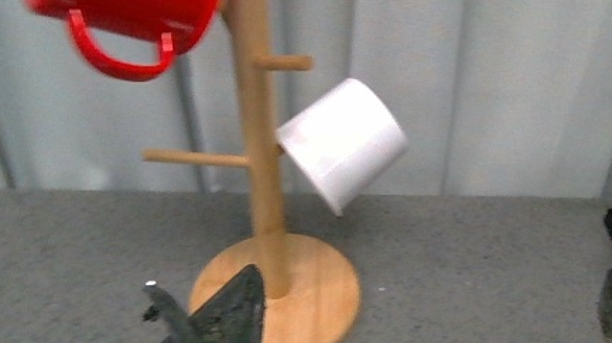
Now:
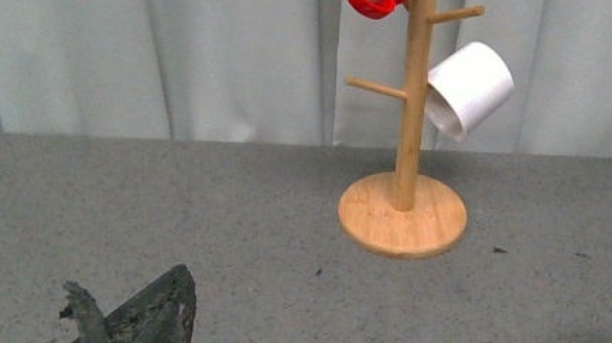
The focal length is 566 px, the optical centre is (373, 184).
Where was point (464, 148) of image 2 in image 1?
[375, 192]
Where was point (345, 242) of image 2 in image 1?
out of view
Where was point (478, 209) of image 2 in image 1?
[379, 286]
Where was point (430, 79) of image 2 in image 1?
[281, 139]
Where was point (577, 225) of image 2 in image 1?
[506, 306]
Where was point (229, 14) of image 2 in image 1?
[48, 35]
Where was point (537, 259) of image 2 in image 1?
out of view
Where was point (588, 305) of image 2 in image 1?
out of view
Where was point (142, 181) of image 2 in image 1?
out of view
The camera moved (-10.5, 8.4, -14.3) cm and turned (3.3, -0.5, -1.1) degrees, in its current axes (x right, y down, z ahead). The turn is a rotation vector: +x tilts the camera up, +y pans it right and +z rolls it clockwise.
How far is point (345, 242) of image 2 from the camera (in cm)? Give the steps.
Match in image 1: out of view, so can't triangulate
Estimated depth: about 54.7 cm
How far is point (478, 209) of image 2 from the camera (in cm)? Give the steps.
Match in image 1: (379, 286)
Lens distortion: small
Corrected for the turn = (379, 286) rotated by (-3.3, 0.5, 1.1) degrees = (382, 320)
Parallax in y = 320 - 209 = 111 px
Pixels from centre = 320 - 184 = 136 px
Depth = (focal length * move down - pixels from centre * move ahead) / parallax = (566 * 8.4 - 136 * (-14.3)) / 111 = (4754.4 - (-1944.8)) / 111 = 6699.2 / 111 = 60.4 cm
